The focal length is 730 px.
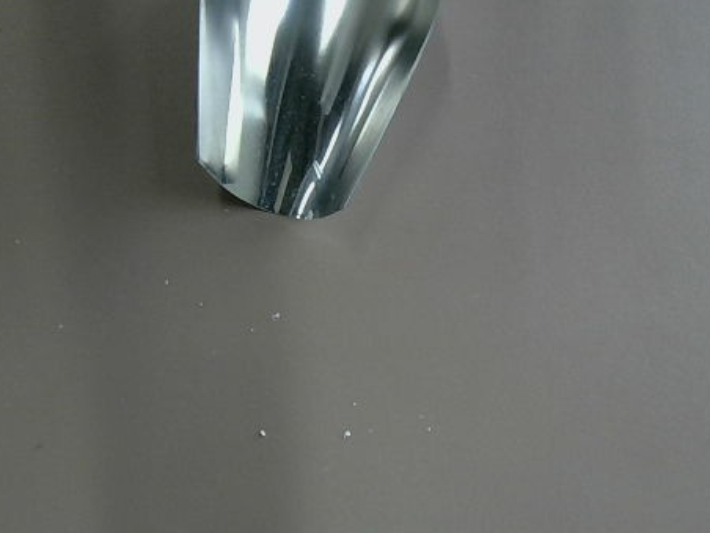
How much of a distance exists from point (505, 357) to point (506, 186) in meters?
0.08

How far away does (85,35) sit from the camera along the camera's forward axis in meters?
0.34

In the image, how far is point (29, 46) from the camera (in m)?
0.34

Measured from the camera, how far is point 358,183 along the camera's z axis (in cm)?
33.4

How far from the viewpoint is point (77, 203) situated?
1.133ft

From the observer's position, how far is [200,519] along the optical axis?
34.5 centimetres

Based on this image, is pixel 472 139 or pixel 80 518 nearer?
pixel 472 139

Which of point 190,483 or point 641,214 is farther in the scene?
point 190,483

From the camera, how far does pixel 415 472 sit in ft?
1.10

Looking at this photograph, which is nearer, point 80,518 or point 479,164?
point 479,164

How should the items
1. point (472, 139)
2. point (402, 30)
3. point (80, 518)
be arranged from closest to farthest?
1. point (402, 30)
2. point (472, 139)
3. point (80, 518)

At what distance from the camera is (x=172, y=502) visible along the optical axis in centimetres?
34.6

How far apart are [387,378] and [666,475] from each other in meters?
0.14

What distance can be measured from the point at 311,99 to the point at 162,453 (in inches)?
6.97

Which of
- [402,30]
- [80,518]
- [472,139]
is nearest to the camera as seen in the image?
[402,30]

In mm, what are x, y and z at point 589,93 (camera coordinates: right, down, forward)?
(106, -78, 323)

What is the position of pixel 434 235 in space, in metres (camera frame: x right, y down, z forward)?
(0.036, -0.014, 0.331)

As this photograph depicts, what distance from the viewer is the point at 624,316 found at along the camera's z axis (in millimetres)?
325

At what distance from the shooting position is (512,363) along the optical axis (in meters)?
0.33

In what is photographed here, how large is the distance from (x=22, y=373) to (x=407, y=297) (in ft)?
0.60

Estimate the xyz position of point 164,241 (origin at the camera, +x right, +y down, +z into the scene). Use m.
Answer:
(-0.088, -0.012, 0.342)

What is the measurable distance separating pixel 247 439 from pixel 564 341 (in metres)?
0.15

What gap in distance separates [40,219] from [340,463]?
179 millimetres
